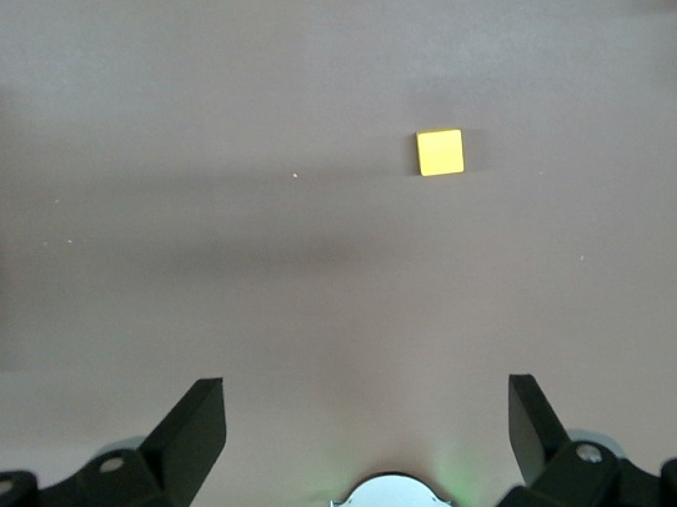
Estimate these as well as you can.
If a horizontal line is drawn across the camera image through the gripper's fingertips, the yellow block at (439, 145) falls above it.
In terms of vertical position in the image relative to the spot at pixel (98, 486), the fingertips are further up.
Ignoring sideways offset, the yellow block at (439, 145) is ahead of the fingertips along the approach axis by 40.9 centimetres.
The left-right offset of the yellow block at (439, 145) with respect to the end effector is 6.1 centimetres to the right.
